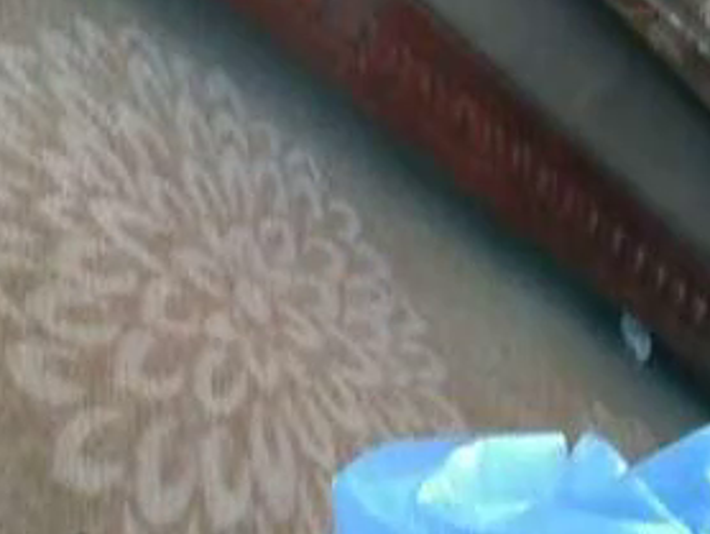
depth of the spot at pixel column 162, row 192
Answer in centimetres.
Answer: 59.4 cm
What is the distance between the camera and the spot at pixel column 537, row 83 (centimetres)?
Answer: 76.6 cm
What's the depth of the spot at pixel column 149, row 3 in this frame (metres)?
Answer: 0.734 m
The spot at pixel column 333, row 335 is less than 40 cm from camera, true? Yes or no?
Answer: no
